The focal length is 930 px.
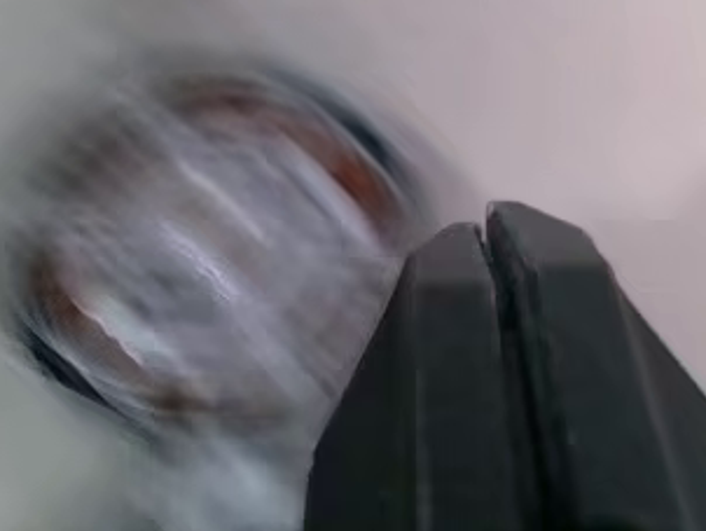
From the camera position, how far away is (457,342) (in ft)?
0.23

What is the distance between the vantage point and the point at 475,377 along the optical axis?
0.07 m

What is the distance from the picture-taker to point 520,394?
69 mm

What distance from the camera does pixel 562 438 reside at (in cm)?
6.3

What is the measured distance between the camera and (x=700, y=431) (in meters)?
0.07

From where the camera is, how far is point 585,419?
64 mm

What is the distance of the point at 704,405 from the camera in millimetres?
68
